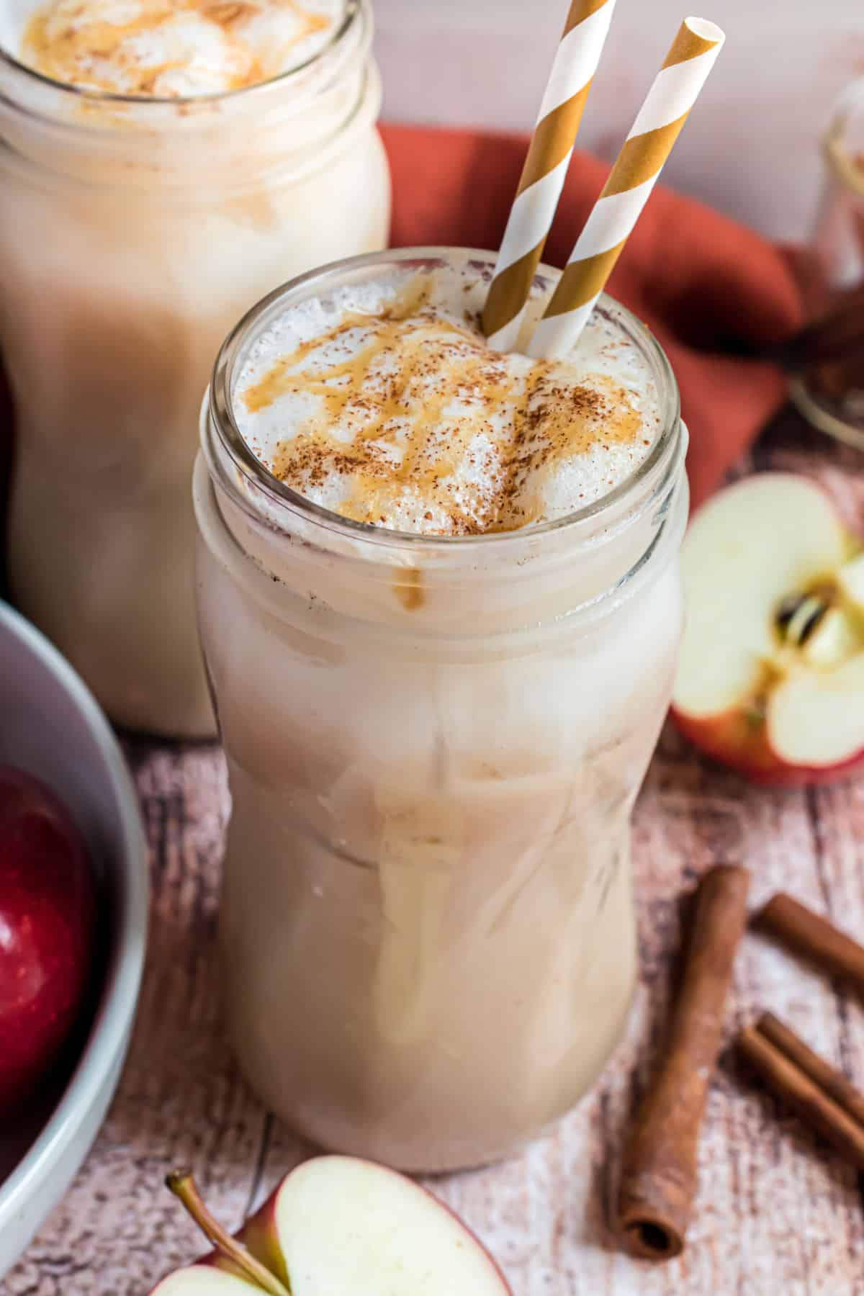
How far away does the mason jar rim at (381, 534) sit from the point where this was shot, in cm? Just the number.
32.4

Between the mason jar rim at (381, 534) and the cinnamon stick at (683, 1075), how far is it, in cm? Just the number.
15.8

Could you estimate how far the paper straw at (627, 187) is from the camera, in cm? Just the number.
33.9

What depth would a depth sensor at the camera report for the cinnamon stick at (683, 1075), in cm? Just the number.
43.2

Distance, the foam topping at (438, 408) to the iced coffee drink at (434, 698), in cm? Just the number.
4.6

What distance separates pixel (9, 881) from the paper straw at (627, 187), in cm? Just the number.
16.6

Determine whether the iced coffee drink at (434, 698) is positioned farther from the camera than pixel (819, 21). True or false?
False.

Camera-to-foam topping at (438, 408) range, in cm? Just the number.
35.0

